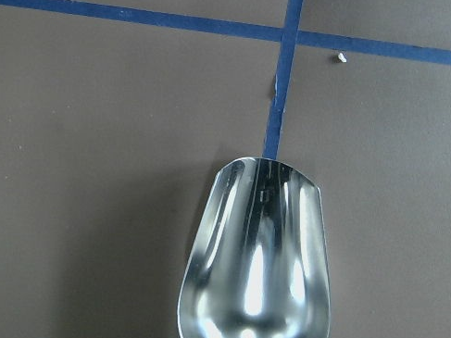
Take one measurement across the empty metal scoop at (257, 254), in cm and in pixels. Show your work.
Actual span ≈ 9.2 cm
Edges: (190, 254), (326, 254)
Span in the image = 326 - 190 = 136 px
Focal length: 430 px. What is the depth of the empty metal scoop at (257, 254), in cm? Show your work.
Depth = focal length * actual span / span in the image = 430 * 9.2 / 136 = 29.1 cm
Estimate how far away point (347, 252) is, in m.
0.305
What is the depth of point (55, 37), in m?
0.322
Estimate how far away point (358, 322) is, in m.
0.305
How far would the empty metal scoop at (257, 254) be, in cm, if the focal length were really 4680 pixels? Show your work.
Depth = focal length * actual span / span in the image = 4680 * 9.2 / 136 = 316.6 cm
